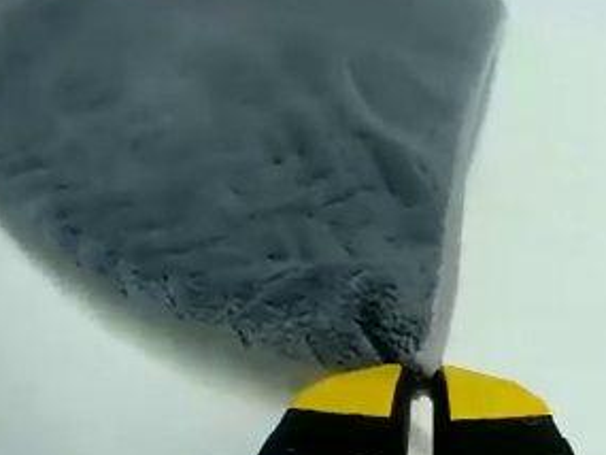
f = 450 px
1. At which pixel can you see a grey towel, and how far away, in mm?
213,132, 183 millimetres
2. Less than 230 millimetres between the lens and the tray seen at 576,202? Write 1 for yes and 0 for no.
I can't see the tray here.
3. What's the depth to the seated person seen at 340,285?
There isn't a seated person in this view.
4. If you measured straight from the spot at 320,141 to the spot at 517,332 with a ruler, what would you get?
Going straight from the spot at 320,141 to the spot at 517,332 covers 116 millimetres.
